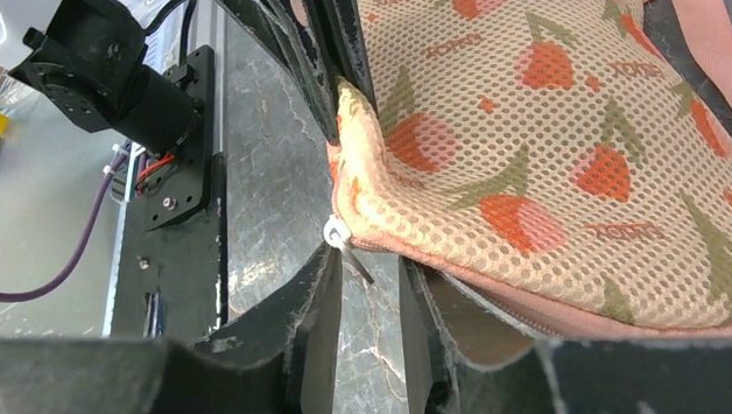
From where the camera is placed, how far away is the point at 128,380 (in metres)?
0.03

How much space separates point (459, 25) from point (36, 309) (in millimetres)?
488

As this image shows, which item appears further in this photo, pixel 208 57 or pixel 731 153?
pixel 208 57

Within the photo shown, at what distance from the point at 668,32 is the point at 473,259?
0.23 m

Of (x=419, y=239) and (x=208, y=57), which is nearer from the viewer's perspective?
(x=419, y=239)

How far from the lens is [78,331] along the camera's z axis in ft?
1.43

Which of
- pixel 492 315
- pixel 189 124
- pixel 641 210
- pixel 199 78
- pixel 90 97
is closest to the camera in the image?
pixel 492 315

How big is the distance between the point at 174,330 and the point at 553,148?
31.8 centimetres

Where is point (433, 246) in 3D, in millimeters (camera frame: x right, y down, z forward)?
(15, 9, 114)

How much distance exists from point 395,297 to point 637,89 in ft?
0.56

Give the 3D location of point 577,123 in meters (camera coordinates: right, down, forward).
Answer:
(0.068, -0.027, 0.159)

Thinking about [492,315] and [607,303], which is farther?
[607,303]

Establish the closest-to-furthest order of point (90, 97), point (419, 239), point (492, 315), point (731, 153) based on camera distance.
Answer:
point (492, 315) < point (419, 239) < point (731, 153) < point (90, 97)

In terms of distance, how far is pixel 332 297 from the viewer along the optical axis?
0.11 m

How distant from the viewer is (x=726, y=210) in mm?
153

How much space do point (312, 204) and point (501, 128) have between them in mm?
215

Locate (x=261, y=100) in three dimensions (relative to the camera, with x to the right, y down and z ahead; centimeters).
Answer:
(-9.1, -9.3, 43.9)

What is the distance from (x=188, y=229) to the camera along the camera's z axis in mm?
414

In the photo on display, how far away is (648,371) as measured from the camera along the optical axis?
0.108ft

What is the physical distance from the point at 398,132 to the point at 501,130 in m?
0.03

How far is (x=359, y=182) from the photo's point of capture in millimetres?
123

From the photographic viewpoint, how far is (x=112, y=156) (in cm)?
53.2

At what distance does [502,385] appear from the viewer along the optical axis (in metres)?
0.04
